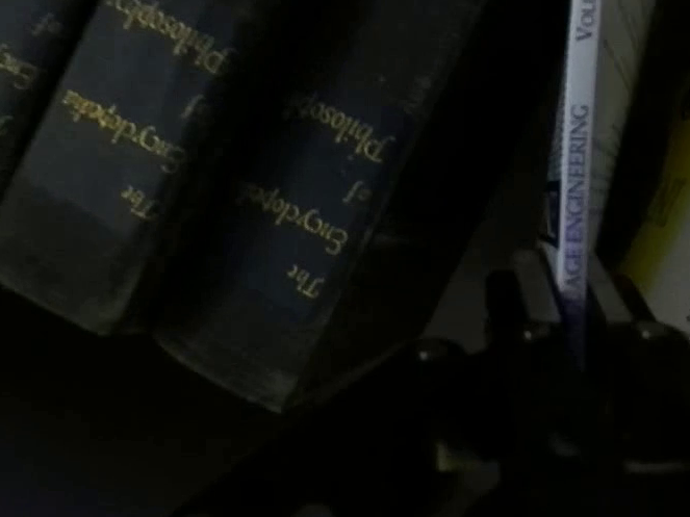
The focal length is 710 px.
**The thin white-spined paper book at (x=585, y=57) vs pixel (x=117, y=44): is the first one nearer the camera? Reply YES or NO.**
YES

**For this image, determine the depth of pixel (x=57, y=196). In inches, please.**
About 7.6 inches

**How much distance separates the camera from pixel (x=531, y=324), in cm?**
About 12.7 centimetres

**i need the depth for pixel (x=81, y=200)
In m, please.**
About 0.191 metres

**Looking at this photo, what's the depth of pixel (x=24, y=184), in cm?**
About 19.5 centimetres

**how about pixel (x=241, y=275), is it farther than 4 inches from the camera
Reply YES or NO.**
YES

